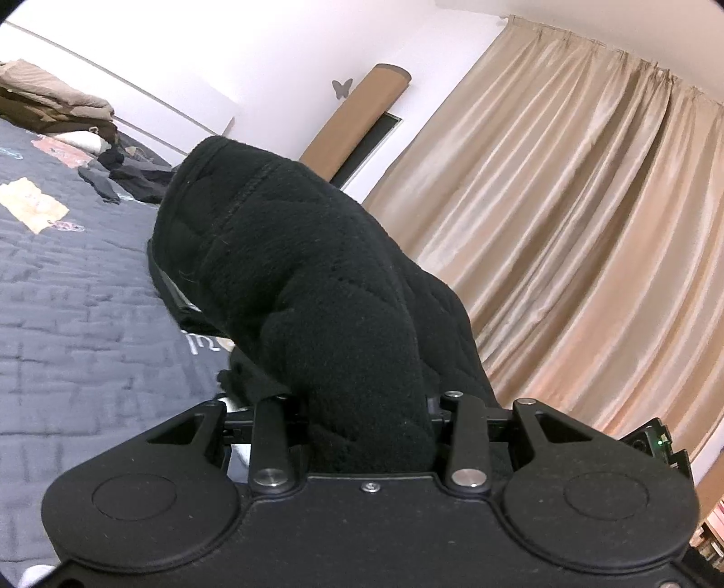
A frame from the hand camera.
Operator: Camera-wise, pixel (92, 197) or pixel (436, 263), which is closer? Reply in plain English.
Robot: Depth-wise, of pixel (92, 197) and pixel (436, 263), the nearer is pixel (92, 197).
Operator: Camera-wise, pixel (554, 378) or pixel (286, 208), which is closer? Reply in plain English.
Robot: Depth-wise, of pixel (554, 378) and pixel (286, 208), the nearer is pixel (286, 208).
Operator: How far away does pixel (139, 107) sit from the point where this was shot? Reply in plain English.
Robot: Measured from the camera, pixel (139, 107) is 105.5 centimeters away.
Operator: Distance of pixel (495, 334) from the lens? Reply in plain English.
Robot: The estimated depth of pixel (495, 334) from the camera is 113.5 centimeters.
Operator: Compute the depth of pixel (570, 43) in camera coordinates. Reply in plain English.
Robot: Measured from the camera, pixel (570, 43) is 116.6 centimeters away.
